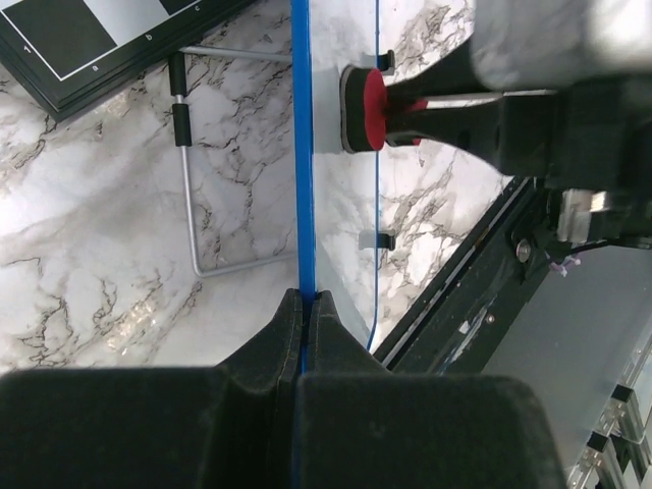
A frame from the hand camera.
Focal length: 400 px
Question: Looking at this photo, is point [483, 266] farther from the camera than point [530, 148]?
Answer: yes

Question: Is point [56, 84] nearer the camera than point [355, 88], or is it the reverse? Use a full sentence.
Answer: Between point [56, 84] and point [355, 88], the one more in the foreground is point [355, 88].

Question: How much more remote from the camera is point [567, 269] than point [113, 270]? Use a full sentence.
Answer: The front-to-back separation from point [113, 270] back to point [567, 269] is 33.4 cm.

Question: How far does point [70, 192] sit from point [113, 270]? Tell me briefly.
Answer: Straight-line distance, point [113, 270] to point [70, 192]: 5.2 cm.

